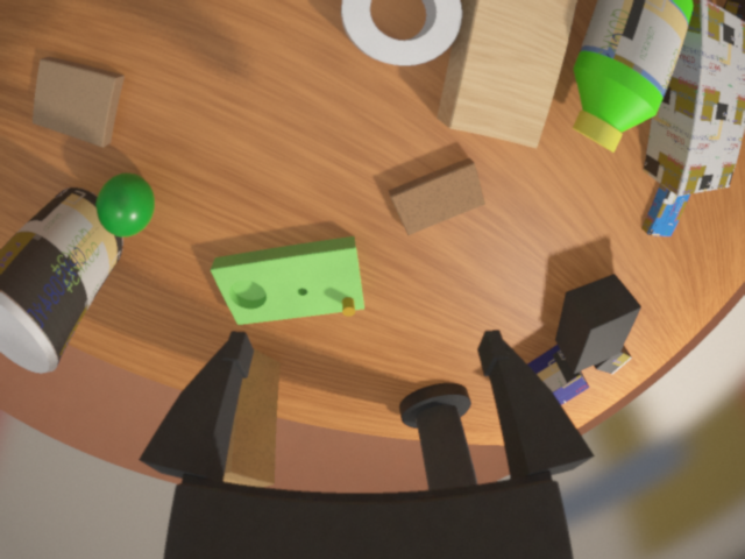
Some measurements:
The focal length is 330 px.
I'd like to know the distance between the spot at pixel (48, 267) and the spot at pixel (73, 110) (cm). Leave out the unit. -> 9
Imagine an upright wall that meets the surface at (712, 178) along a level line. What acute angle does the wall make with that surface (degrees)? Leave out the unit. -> 90
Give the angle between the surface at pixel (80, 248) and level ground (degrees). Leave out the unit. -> 90
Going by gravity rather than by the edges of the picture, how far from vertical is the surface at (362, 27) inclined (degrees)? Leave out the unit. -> 90
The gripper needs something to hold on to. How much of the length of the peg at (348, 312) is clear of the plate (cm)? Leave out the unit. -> 1
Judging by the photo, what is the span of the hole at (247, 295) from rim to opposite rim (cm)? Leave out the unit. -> 3
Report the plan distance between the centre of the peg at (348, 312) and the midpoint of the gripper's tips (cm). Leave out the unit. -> 5
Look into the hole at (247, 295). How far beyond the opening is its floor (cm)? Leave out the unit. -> 1
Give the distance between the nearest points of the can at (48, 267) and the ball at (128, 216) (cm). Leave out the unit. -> 1
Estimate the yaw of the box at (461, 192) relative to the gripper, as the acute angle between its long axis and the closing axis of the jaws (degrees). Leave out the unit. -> 24
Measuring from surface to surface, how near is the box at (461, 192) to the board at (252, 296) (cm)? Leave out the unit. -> 3
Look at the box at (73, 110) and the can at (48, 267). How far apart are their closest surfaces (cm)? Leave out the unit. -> 4
